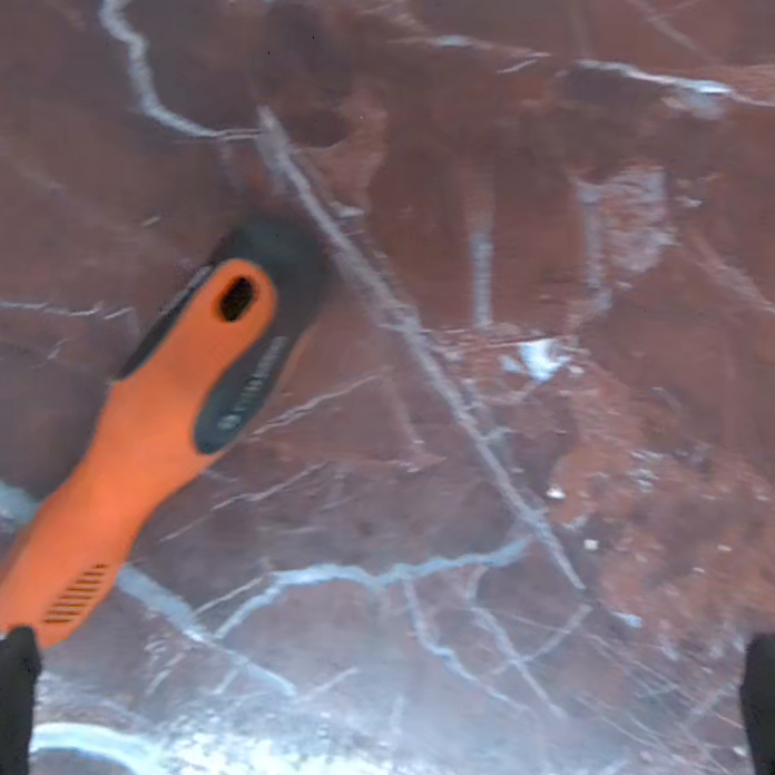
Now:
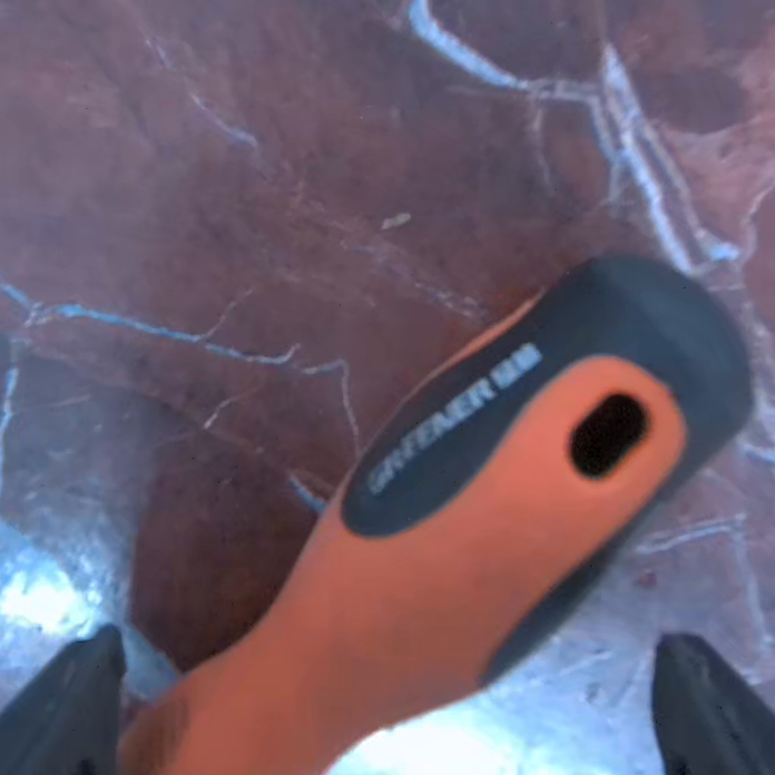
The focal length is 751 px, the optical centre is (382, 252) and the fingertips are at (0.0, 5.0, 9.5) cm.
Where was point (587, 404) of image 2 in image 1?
[224, 285]
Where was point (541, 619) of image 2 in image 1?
[217, 402]
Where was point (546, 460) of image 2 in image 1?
[204, 316]
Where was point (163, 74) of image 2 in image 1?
[3, 157]
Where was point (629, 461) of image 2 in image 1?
[249, 310]
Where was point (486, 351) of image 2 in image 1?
[188, 276]
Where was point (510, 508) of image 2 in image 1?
[189, 342]
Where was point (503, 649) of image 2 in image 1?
[200, 422]
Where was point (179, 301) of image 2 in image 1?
[26, 286]
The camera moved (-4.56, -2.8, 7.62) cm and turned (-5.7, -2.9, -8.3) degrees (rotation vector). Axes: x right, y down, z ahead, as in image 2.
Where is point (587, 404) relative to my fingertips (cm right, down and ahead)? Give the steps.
In image 1: (224, 285)
Lens distortion: small
Corrected for the turn = (224, 285) rotated by (5.7, 2.9, 8.3) degrees = (265, 190)
Parallax in x = 265 - 587 = -322 px
Pixels from centre = 265 - 382 = -117 px
Depth = (focal length · move right - pixels from centre · move ahead) / parallax = (751 · (-4.56) - (-117) · 7.62) / (-322) = (-3424.56 - (-891.54)) / (-322) = -2533.02 / (-322) = 7.9 cm
Right of the camera = (x - centre x) · depth / focal length = (587 - 382) · 7.9 / 751 = 2.2 cm
Down from the camera = (y - centre y) · depth / focal length = (404 - 252) · 7.9 / 751 = 1.6 cm
Offset = (right, down, depth) - fingertips = (2.2, 1.6, 7.9) - (0.0, 5.0, 9.5) = (2.2, -3.4, -1.6) cm
Between the fingers? no
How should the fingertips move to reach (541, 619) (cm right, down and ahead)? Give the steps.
In image 1: (217, 402)
Lens distortion: small
Corrected for the turn = (217, 402) rotated by (5.7, 2.9, 8.3) degrees = (244, 303)
Parallax in y = 303 - 619 = -316 px
Pixels from centre = 303 - 252 = 51 px
Depth = (focal length · move down - pixels from centre · move ahead) / parallax = (751 · (-2.8) - 51 · 7.62) / (-316) = (-2102.8 - 388.62) / (-316) = -2491.42 / (-316) = 7.9 cm
Right of the camera ≈ 1.7 cm
Down from the camera ≈ 3.6 cm
Offset = (right, down, depth) - fingertips = (1.7, 3.6, 7.9) - (0.0, 5.0, 9.5) = (1.7, -1.4, -1.6) cm
Between the fingers? no
